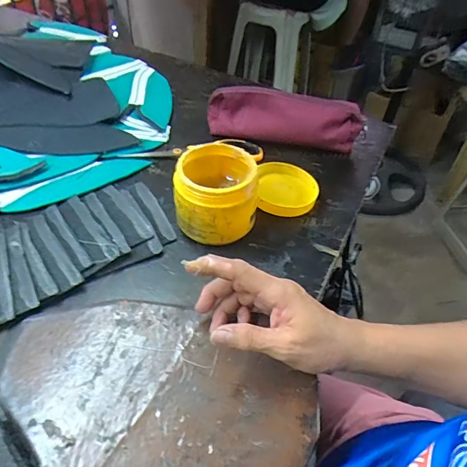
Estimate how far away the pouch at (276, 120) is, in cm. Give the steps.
Edge pixels: (207, 107), (363, 128)
Physical span ~ 24.3 cm
Span in the image = sqrt((363 - 207)**2 + (128 - 107)**2) = 157 px
Focal length ~ 410 px
Depth = focal length * physical span / span in the image = 410 * 24.3 / 157 = 63.5 cm
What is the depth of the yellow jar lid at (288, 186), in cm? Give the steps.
Edge pixels: (257, 189), (319, 189)
Physical span ~ 8.3 cm
Span in the image = 319 - 257 = 62 px
Depth = focal length * physical span / span in the image = 410 * 8.3 / 62 = 54.9 cm
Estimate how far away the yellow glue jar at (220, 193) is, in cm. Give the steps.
Edge pixels: (215, 141), (215, 245)
Physical span ~ 12.4 cm
Span in the image = 245 - 141 = 104 px
Depth = focal length * physical span / span in the image = 410 * 12.4 / 104 = 48.9 cm
